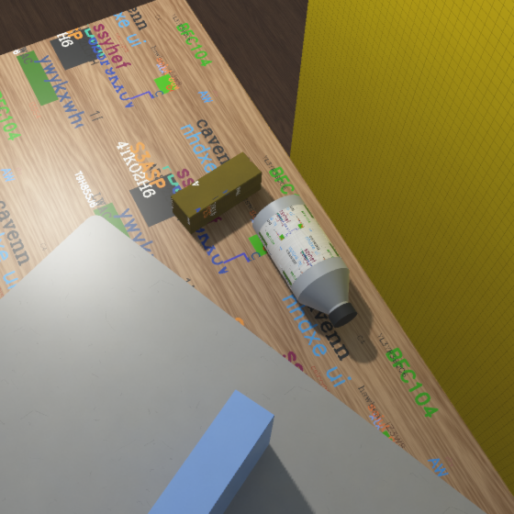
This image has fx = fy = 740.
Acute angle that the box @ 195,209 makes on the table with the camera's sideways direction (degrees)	38
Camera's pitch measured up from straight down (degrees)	27
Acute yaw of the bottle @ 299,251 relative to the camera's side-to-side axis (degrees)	61
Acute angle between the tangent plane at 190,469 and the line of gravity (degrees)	90
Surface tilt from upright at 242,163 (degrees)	90
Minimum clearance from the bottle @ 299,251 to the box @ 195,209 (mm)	49
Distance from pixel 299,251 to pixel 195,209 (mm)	139
